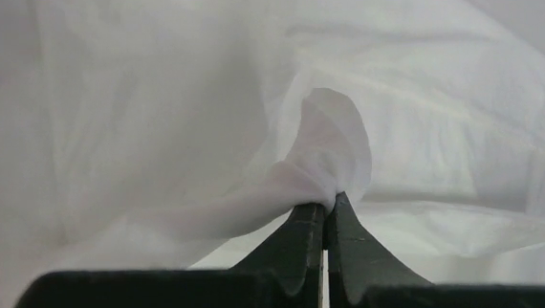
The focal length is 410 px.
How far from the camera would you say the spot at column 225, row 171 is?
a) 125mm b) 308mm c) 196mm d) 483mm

b)

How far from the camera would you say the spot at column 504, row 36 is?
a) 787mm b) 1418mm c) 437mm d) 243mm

c)

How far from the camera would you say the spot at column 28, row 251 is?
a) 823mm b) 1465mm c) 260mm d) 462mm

c)

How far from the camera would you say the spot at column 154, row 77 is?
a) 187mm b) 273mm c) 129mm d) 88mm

b)

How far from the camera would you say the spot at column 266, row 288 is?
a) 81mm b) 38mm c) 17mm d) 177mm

b)

